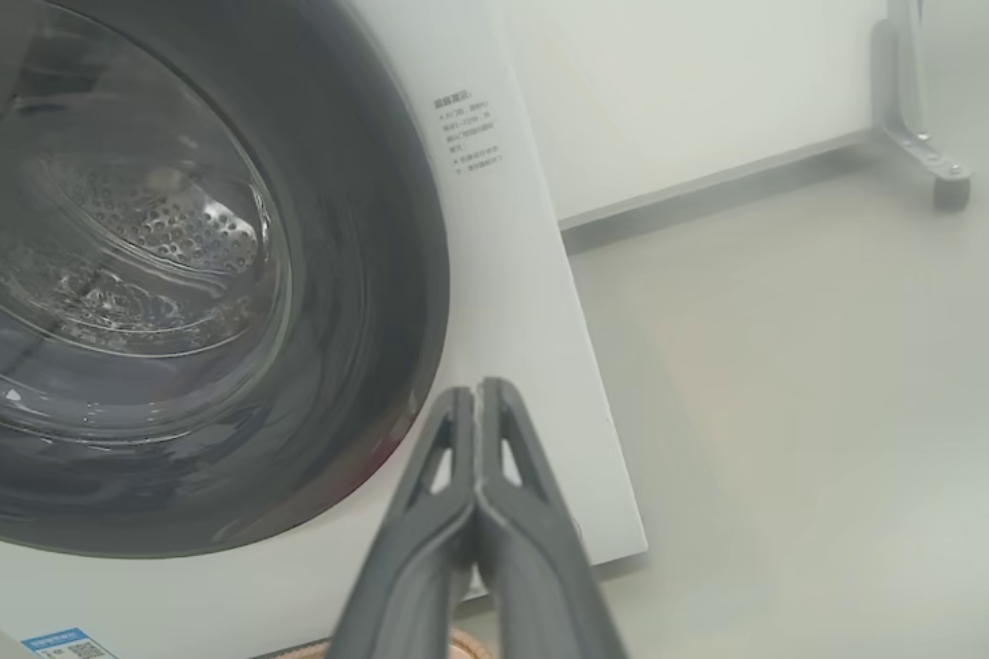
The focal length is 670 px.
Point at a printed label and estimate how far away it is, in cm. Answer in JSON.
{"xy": [460, 111], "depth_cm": 35.7}
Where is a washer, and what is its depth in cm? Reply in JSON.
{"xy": [80, 217], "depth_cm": 43.5}
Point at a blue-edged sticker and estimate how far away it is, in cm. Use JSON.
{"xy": [68, 647], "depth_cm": 59.4}
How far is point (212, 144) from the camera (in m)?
0.407
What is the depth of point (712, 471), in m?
0.653
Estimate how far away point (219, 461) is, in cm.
45.8
